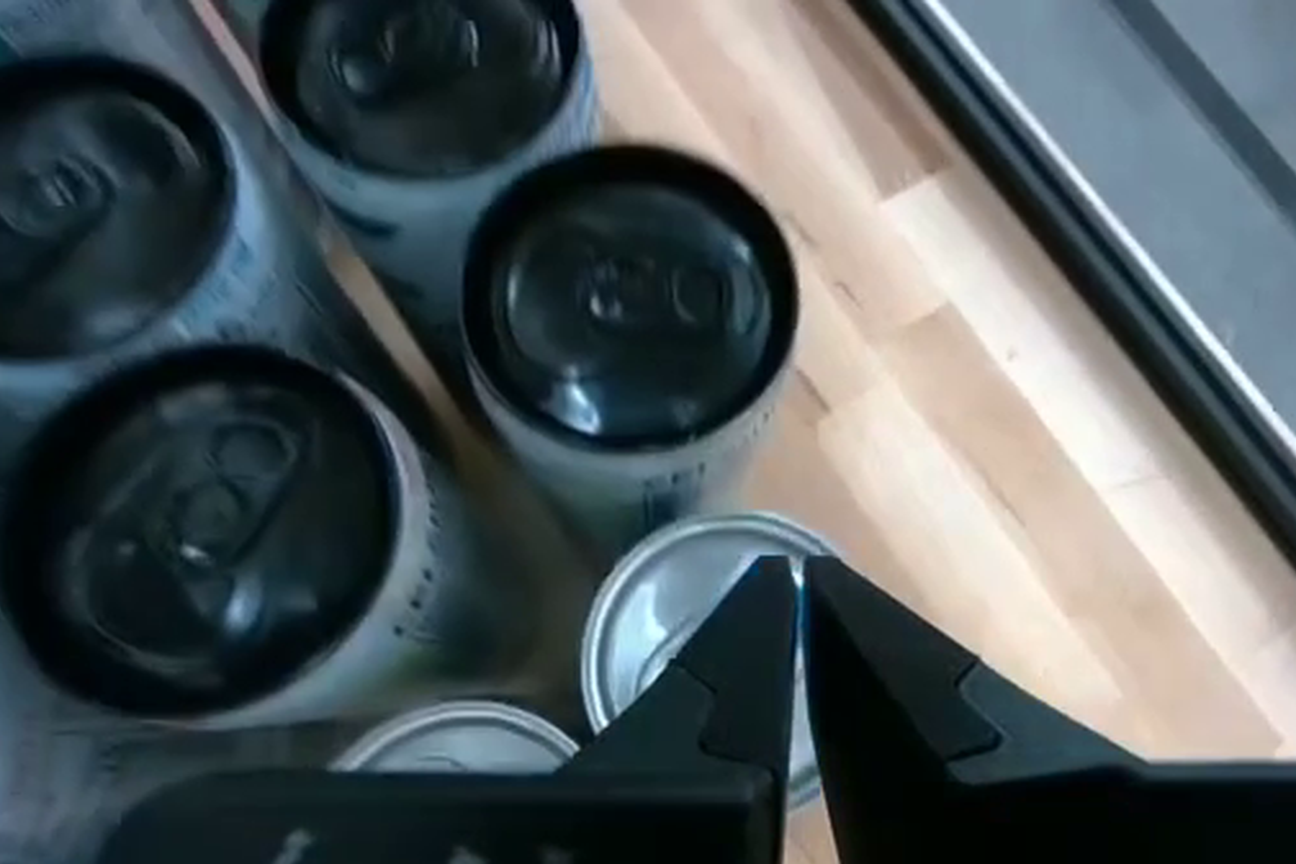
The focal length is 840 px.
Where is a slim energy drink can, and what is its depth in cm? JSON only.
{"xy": [250, 569], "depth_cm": 11.6}
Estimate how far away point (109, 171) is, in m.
0.129
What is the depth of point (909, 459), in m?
0.339
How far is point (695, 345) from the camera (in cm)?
13.2
